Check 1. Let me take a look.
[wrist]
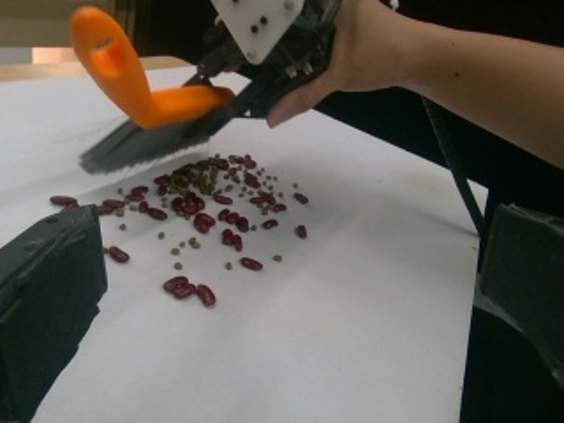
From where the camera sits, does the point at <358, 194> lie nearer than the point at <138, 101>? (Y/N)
N.

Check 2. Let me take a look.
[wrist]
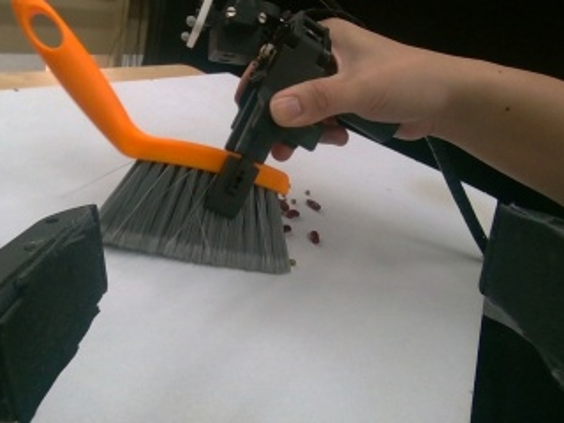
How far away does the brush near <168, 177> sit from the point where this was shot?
Maybe 247 millimeters.

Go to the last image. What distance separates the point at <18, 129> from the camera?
Depth: 332 millimeters.

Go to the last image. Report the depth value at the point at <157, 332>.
The depth is 207 millimeters.

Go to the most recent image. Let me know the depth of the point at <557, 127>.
Maybe 278 millimeters.

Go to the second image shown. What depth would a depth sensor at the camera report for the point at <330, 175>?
Roughly 464 millimeters from the viewpoint.

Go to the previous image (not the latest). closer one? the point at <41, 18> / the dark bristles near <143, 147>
The dark bristles near <143, 147>, by the look of it.

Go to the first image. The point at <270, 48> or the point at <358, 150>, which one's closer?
The point at <270, 48>.

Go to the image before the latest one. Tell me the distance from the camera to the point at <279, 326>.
Around 235 millimeters.

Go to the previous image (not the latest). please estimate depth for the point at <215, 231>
The camera is 294 millimeters from the point at <215, 231>.

